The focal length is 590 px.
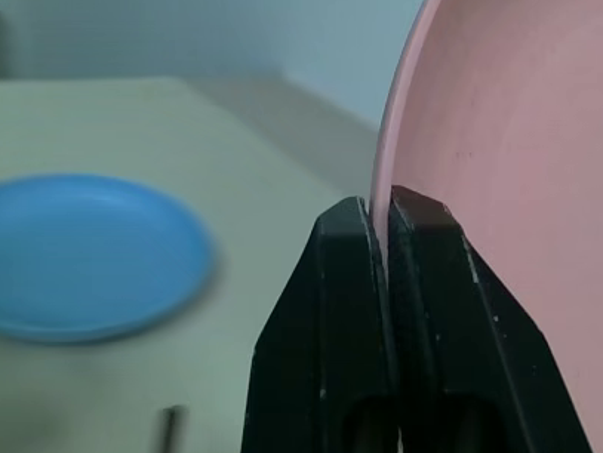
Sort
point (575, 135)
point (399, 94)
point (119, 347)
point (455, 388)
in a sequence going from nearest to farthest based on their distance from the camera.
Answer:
point (455, 388) → point (399, 94) → point (575, 135) → point (119, 347)

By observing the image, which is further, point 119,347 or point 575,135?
point 119,347

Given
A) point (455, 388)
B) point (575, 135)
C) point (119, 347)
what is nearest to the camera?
point (455, 388)

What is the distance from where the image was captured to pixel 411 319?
70mm

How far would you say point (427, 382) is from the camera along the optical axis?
64 millimetres

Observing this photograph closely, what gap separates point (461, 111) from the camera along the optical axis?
0.373 feet

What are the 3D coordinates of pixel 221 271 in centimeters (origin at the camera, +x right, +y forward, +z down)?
(-6.5, 48.4, 3.6)

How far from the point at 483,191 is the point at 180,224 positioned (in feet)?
1.334

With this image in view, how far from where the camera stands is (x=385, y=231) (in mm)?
85

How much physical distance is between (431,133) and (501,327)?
5.3 cm

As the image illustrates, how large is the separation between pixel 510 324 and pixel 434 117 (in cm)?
5.4

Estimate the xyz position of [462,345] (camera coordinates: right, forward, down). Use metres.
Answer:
(0.018, 0.064, 0.013)

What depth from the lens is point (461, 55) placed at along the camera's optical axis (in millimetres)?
110

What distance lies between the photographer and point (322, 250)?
7.5 cm

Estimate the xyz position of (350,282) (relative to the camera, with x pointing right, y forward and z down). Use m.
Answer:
(0.006, 0.070, 0.006)

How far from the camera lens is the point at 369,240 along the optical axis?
0.251 ft

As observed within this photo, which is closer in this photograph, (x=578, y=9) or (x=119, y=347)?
(x=578, y=9)

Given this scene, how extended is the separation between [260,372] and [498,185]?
0.243 feet

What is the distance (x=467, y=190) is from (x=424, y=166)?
0.013m

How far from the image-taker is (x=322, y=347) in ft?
0.210

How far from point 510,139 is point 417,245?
56 mm

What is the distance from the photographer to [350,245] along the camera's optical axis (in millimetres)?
75

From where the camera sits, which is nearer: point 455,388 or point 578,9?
point 455,388
